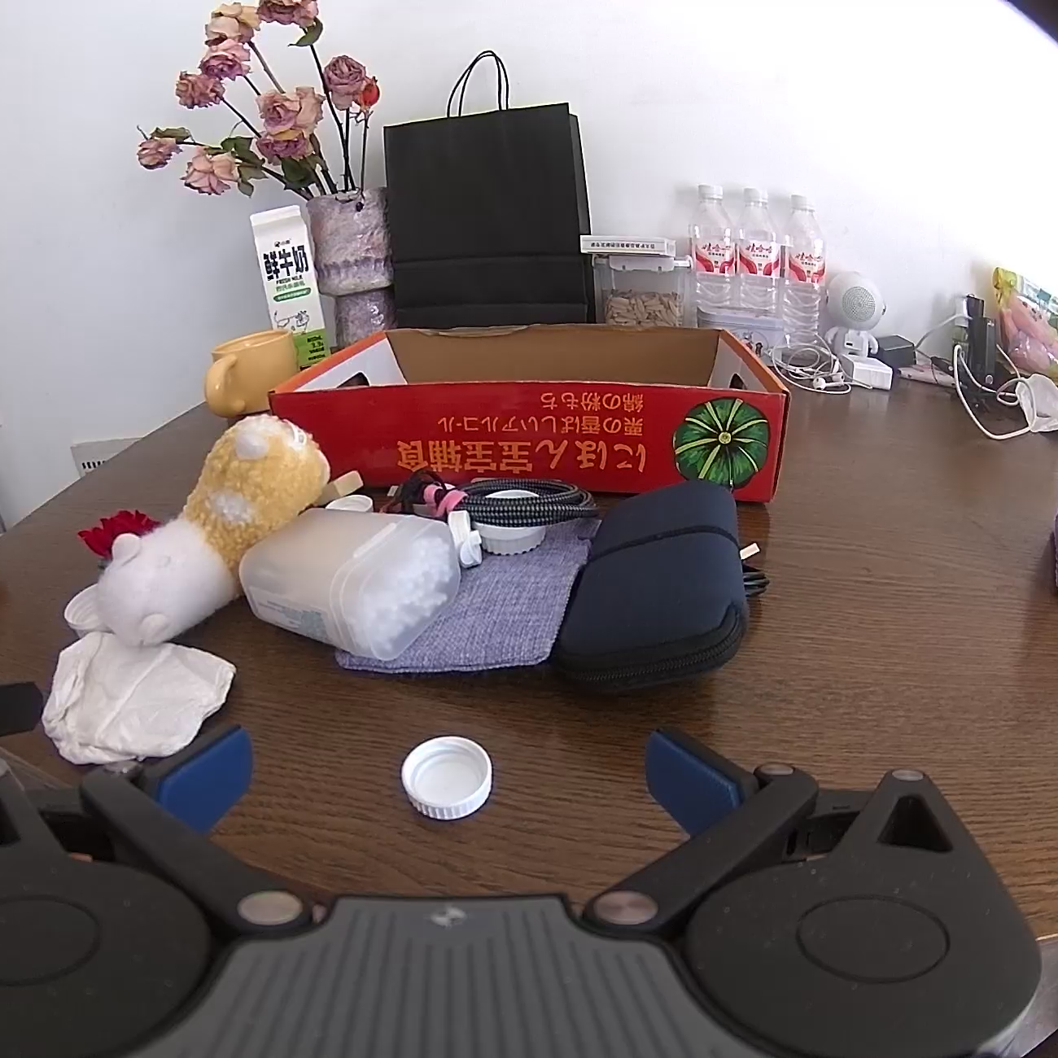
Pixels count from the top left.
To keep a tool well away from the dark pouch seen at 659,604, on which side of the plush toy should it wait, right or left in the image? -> left
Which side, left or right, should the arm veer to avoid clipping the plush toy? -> right
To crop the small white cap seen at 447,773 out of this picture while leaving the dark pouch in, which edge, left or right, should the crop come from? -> left
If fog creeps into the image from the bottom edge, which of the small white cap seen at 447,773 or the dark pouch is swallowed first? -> the small white cap
